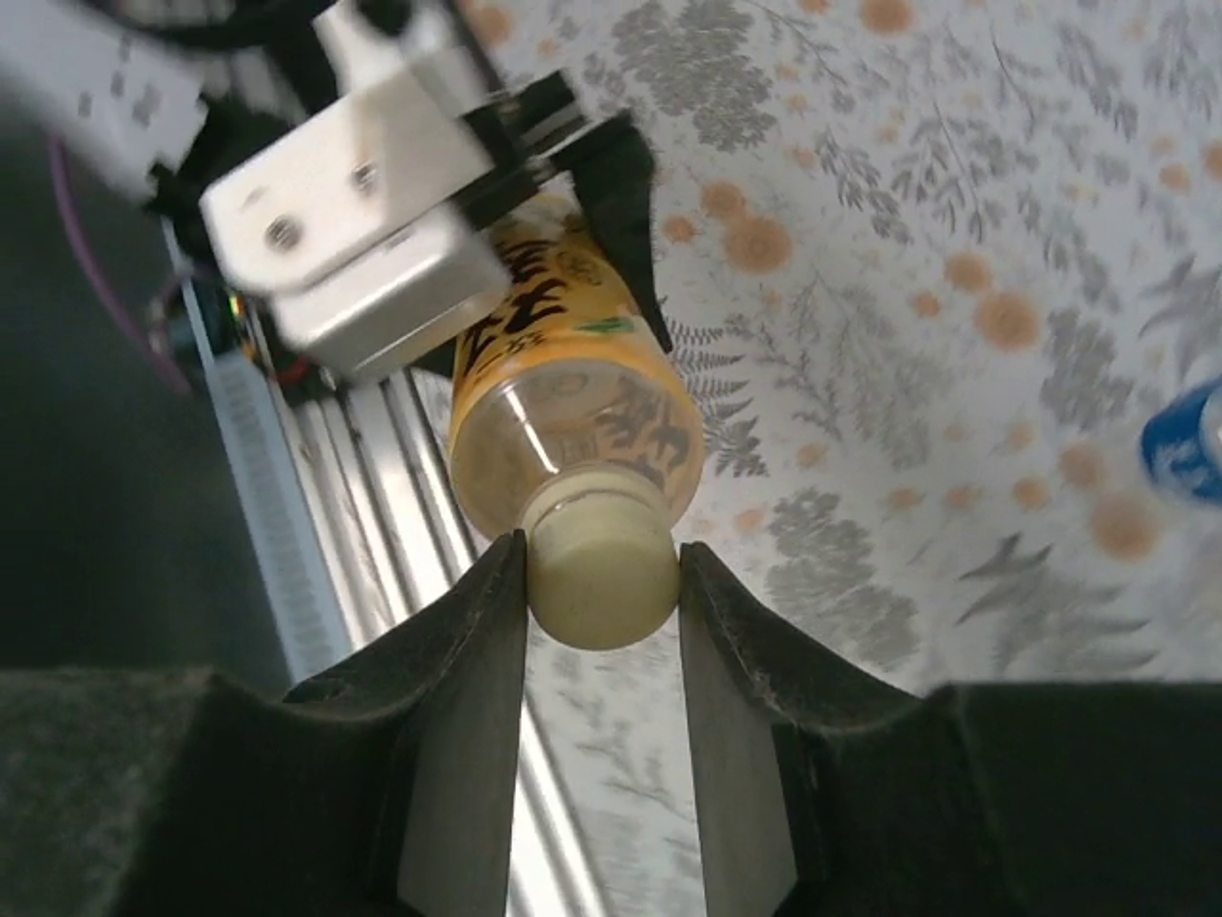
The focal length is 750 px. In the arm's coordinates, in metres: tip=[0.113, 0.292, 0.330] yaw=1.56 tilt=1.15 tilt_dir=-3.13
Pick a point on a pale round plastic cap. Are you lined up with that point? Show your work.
Pale round plastic cap: pixel (598, 574)
Going straight down, the gripper lands at: (605, 552)
Error right in the picture ~ 0.000 m
Error up in the picture ~ -0.005 m
Picture right, in the arm's axes = (cos(yaw), sin(yaw)) = (cos(1.56), sin(1.56)) = (0.011, 1.000)
Picture up, in the arm's axes = (-sin(yaw), cos(yaw)) = (-1.000, 0.011)
Move = error right * picture right + error up * picture up = 0.000 * (0.011, 1.000) + (-0.005) * (-1.000, 0.011) = (0.005, 0.000) m
New position = tip + move = (0.113, 0.292) + (0.005, 0.000) = (0.118, 0.292) m
Distance to move = sqrt(0.005**2 + 0.000**2) = 0.005 m
Lined up (within 0.02 m)? 0.005 < 0.02, so yes
